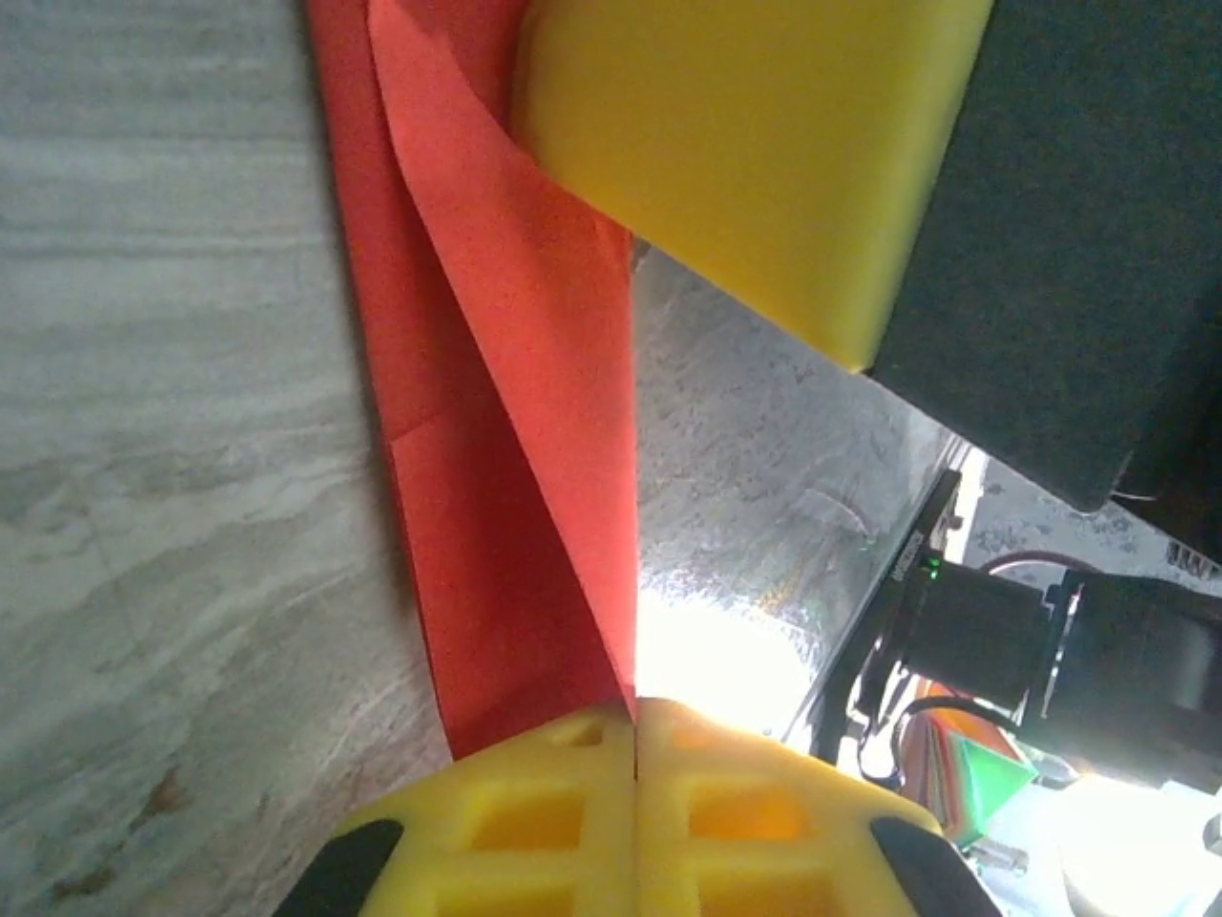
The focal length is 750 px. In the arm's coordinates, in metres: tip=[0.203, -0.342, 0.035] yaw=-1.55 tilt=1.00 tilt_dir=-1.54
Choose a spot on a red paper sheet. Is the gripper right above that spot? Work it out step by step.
Red paper sheet: at (489, 277)
Going straight down, the gripper lands at: (558, 706)
Error right in the image: about -0.001 m
Error up in the image: about 0.055 m
Image right, in the arm's axes = (cos(yaw), sin(yaw)) = (cos(-1.55), sin(-1.55)) = (0.021, -1.000)
Image up, in the arm's axes = (-sin(yaw), cos(yaw)) = (1.000, 0.021)
Move = error right * image right + error up * image up = -0.001 * (0.021, -1.000) + 0.055 * (1.000, 0.021) = (0.055, 0.002) m
Target = tip + move = (0.203, -0.342) + (0.055, 0.002) = (0.258, -0.340) m
Distance to move = sqrt(0.055^2 + 0.002^2) = 0.055 m
Lined up (within 0.02 m)? 0.055 >= 0.02, so no
